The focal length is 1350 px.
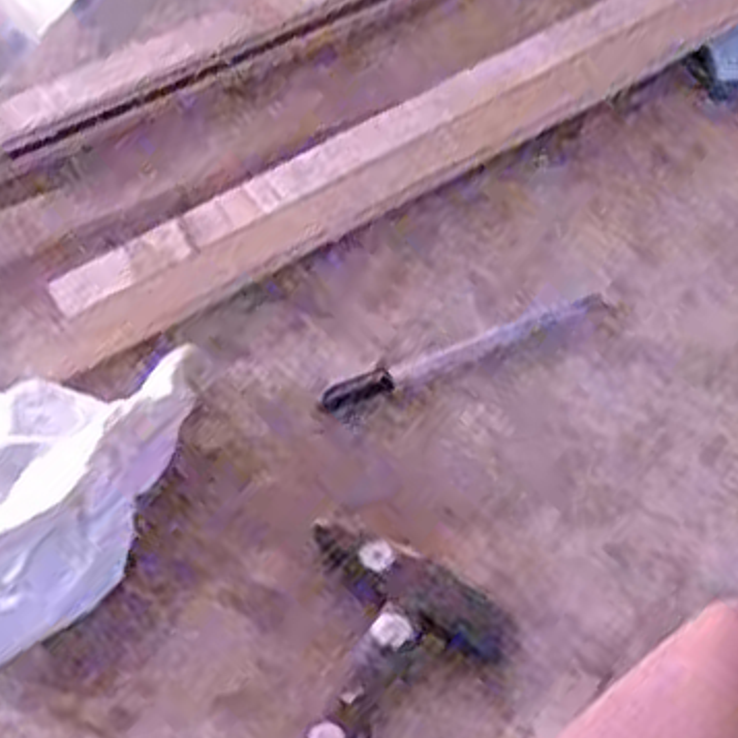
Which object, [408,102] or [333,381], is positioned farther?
[408,102]

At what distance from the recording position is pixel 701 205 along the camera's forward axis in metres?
0.737

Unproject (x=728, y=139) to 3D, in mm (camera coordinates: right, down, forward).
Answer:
(199, -127, 757)

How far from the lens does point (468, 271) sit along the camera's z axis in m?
0.714

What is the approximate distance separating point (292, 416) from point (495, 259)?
0.472ft

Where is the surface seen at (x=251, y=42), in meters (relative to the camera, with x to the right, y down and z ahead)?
(-0.068, -0.188, 0.801)

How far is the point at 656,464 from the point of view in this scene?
650 millimetres

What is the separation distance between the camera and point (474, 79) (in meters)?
0.773

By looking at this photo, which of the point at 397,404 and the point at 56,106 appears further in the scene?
the point at 56,106

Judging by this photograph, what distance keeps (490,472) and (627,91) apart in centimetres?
25.6

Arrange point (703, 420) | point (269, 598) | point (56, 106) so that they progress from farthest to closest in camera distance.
point (56, 106)
point (703, 420)
point (269, 598)

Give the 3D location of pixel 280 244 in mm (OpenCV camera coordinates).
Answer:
(-47, -65, 722)

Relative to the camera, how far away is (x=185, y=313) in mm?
702

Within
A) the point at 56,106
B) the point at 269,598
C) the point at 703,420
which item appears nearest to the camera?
the point at 269,598

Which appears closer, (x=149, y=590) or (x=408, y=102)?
(x=149, y=590)

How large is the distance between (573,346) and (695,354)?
0.062 m

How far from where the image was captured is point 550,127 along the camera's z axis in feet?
2.502

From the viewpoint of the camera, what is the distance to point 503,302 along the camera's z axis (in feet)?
2.306

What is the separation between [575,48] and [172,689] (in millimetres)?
433

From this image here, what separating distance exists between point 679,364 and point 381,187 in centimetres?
18.8

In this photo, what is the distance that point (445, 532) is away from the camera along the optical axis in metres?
0.631

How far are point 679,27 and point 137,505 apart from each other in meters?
0.422

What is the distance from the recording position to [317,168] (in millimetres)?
746
